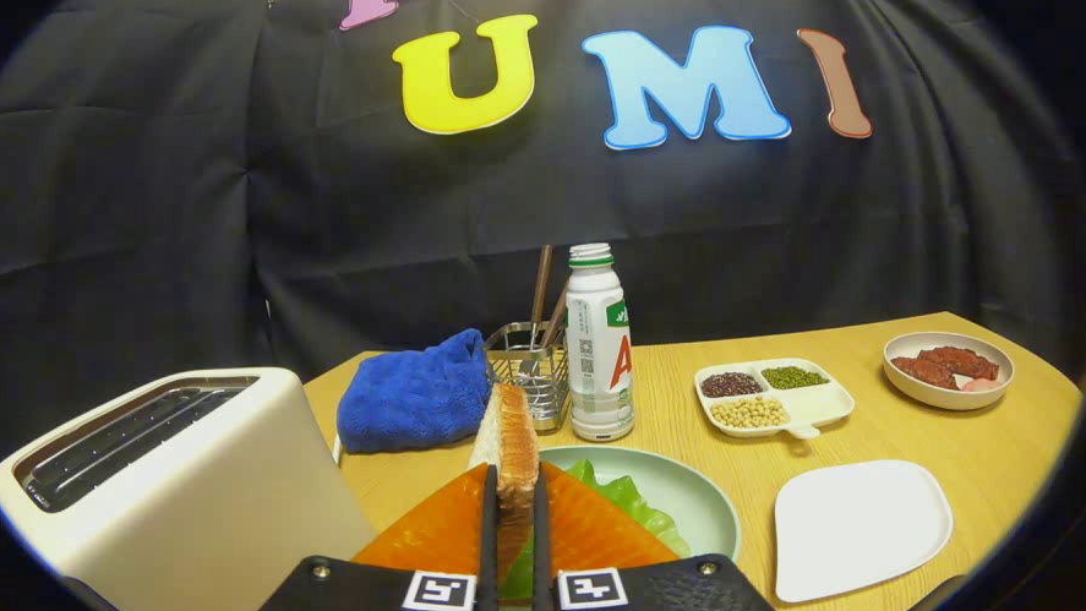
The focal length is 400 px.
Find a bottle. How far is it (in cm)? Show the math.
Location: (596, 300)
Endpoints: (567, 344), (630, 340)
Span in the image = sqrt((630 - 567)^2 + (344 - 340)^2) = 63 px
Physical span ≈ 5.7 cm
Depth = focal length * physical span / span in the image = 400 * 5.7 / 63 = 36.2 cm
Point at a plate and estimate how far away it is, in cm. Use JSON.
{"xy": [678, 490], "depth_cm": 24.6}
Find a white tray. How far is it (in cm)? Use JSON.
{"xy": [819, 404], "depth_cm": 31.6}
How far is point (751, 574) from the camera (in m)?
0.159
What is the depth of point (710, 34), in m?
0.532
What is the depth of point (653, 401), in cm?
43.7
